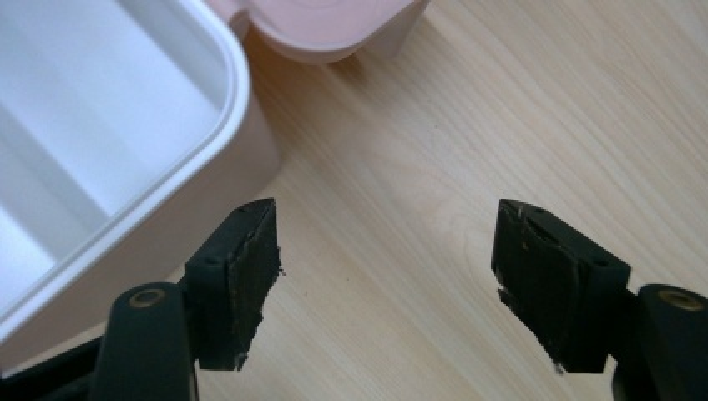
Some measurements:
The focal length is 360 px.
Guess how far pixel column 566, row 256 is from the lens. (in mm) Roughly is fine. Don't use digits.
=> Seventy-one millimetres
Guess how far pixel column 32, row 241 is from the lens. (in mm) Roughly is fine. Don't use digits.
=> One hundred twenty millimetres
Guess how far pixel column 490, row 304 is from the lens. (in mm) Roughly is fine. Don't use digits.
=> Two hundred thirty-nine millimetres
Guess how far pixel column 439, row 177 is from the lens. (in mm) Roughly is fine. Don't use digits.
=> Two hundred forty-one millimetres
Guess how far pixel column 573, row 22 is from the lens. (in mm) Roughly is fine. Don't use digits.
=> Two hundred fifty-seven millimetres
